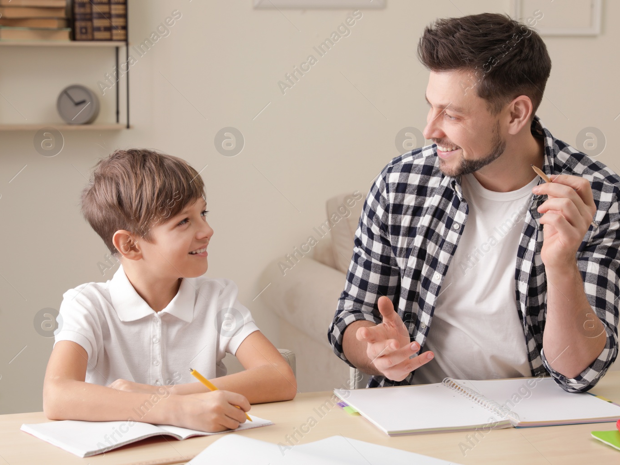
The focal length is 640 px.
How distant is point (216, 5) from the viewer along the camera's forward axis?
2.45 meters

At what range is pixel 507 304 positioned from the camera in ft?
4.25

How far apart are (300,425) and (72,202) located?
69.9 inches

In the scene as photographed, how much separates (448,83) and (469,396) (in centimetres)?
63

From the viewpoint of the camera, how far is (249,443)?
0.78m

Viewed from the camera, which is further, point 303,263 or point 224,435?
point 303,263

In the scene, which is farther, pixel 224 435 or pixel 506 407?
pixel 506 407

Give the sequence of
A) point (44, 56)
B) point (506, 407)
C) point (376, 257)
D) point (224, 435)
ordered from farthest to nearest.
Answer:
point (44, 56), point (376, 257), point (506, 407), point (224, 435)

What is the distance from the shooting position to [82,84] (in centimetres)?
236

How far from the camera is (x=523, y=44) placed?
130 cm

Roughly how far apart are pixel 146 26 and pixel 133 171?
4.38ft

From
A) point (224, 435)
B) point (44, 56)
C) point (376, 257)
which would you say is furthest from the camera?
point (44, 56)

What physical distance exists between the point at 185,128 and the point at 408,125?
0.92 m

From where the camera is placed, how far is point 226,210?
8.39ft

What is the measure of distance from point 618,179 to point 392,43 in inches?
59.8

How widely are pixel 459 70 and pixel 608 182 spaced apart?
0.37 metres

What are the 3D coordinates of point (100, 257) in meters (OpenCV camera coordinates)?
(-0.80, 0.10, 2.46)

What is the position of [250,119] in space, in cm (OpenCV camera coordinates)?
(-24, -45, 253)

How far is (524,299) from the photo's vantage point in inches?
49.5

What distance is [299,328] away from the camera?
90.5 inches

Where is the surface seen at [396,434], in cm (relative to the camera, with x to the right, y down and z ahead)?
(12, 28, 88)

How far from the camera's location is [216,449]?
775mm
